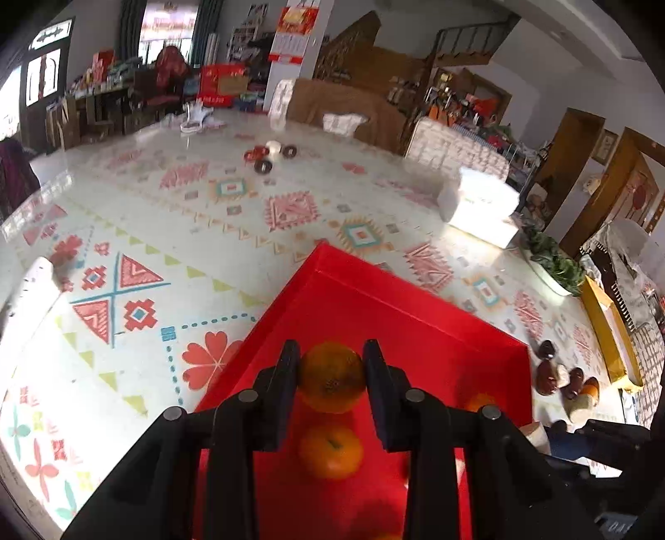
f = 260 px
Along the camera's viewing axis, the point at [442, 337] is 0.222 m out.
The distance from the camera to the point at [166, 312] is 0.173 m.
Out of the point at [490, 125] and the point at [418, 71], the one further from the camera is the point at [418, 71].
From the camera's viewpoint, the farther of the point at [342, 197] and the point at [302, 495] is the point at [342, 197].
